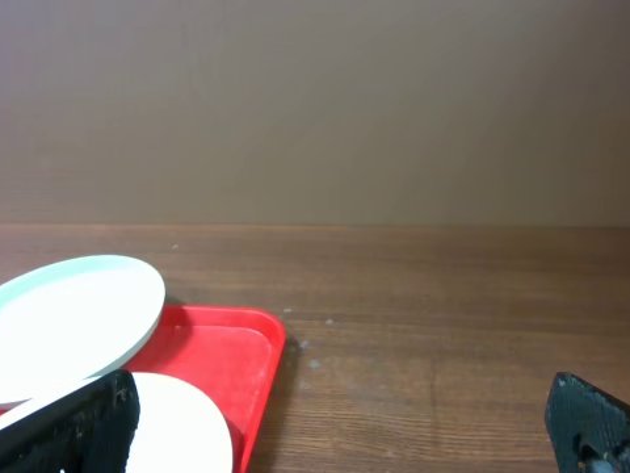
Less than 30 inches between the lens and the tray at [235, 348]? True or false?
true
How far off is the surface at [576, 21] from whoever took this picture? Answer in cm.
48.3
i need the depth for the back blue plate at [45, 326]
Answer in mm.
422
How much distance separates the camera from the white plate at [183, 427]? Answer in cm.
30.2
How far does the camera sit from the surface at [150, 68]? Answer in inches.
22.2
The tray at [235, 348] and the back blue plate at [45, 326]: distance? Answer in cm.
18.8
